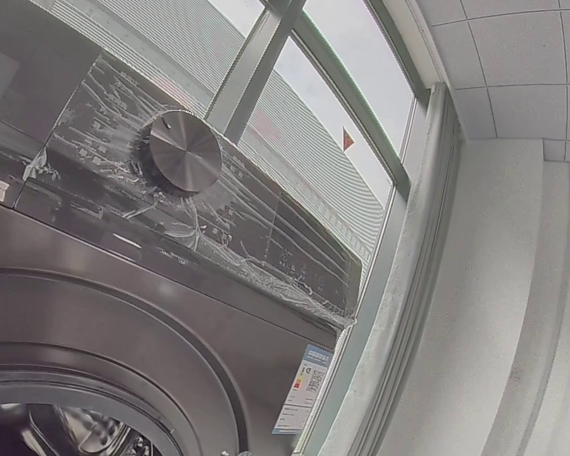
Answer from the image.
(1) Please tell me whether the spot at pixel column 347, row 90 or the spot at pixel column 41, row 215 is farther from the camera.
Solution: the spot at pixel column 347, row 90
(2) Guess how far the spot at pixel column 117, row 129 is from the lens.
Solution: 189 mm
(3) Which is the more faraway one, the spot at pixel column 223, row 394 or the spot at pixel column 168, row 123?
Solution: the spot at pixel column 223, row 394
(4) In this picture, how far from the camera is the spot at pixel column 471, row 287?
Solution: 2231 mm
(5) What depth does the camera see the spot at pixel column 482, row 394 at?
Solution: 1853 mm
